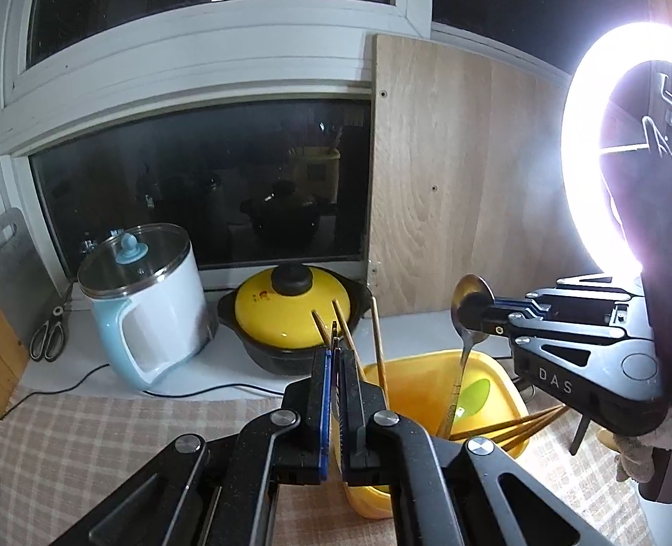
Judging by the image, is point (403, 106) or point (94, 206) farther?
point (94, 206)

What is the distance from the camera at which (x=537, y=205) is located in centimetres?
43.6

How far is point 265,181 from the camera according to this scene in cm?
46.3

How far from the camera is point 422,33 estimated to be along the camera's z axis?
313 mm

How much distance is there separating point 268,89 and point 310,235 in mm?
263

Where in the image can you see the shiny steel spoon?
(468, 344)

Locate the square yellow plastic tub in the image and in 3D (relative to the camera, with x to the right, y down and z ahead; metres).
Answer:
[411, 389], at (0.067, 0.103, 0.254)

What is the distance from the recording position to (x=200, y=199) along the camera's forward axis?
45.7cm

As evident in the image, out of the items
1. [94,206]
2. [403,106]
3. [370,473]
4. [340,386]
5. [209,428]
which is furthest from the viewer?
[94,206]

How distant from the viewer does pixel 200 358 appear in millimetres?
389

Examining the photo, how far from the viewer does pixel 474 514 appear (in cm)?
4.9

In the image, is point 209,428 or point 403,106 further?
point 403,106

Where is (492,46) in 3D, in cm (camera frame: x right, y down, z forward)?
(26.4, -38.4, 36.1)

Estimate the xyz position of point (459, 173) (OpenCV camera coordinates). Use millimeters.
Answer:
(174, -141, 392)

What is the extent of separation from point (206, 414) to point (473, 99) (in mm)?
537

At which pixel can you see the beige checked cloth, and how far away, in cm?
(133, 423), 28.6 cm

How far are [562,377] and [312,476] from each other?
3.97 inches

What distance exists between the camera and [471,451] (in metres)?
0.06

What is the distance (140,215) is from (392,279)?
1.431ft

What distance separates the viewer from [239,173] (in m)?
0.45
